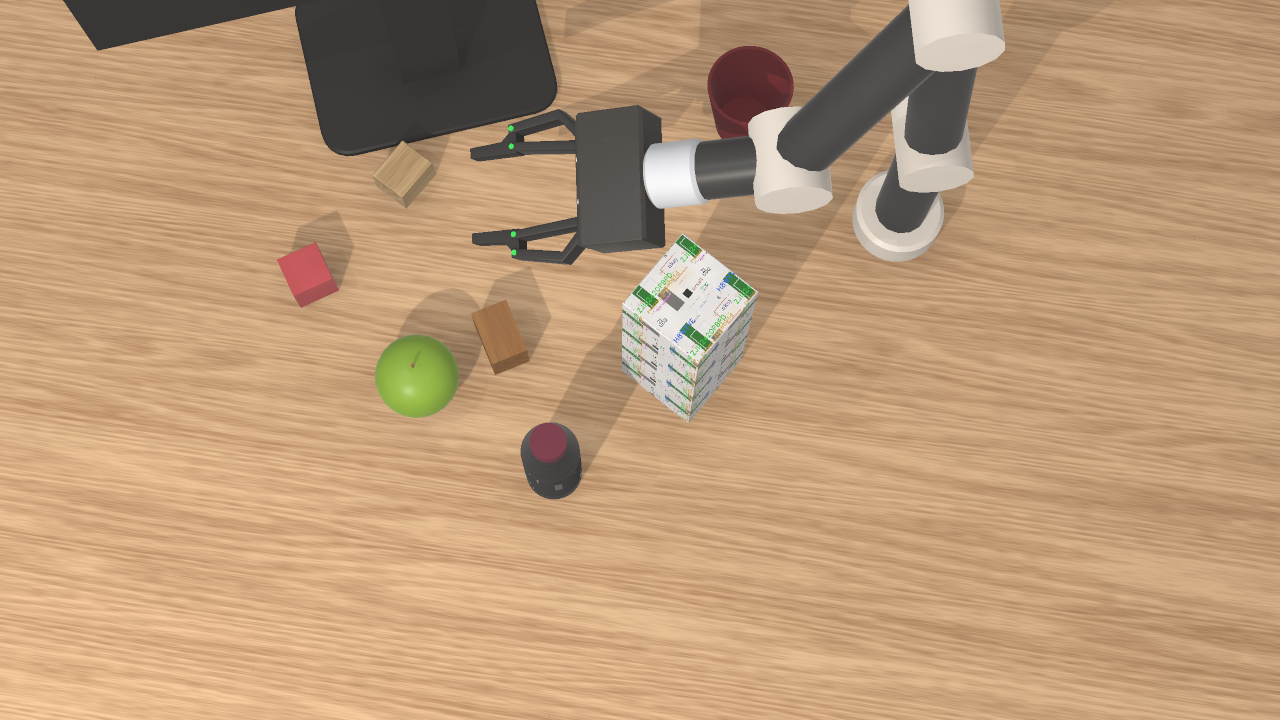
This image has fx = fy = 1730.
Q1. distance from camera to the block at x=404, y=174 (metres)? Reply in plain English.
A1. Approximately 1.54 m.

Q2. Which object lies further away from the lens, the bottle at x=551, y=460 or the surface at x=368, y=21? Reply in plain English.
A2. My answer is the surface at x=368, y=21.

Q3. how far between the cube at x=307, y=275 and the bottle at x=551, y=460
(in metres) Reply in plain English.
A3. approx 0.30 m

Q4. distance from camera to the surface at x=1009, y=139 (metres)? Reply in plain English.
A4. Looks like 1.59 m.

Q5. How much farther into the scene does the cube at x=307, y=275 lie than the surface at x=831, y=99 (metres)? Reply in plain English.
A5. Estimated 0.27 m.

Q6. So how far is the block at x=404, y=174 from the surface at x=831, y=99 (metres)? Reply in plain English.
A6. Roughly 0.46 m in a straight line.

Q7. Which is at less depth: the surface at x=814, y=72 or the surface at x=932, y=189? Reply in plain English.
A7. The surface at x=932, y=189, by the look of it.

